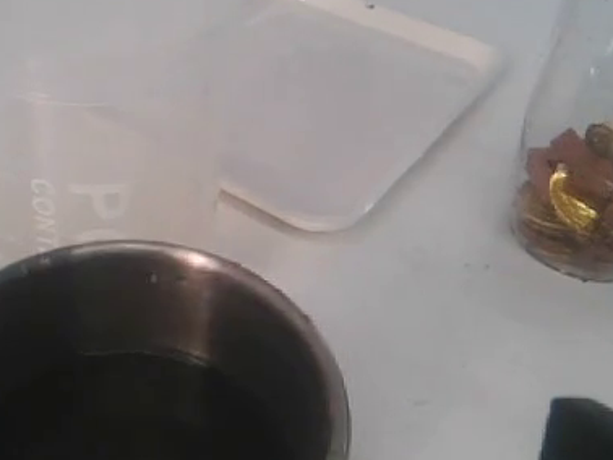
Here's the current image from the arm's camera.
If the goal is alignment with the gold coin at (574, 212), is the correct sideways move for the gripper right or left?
right
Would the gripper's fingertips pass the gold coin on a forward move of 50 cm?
yes
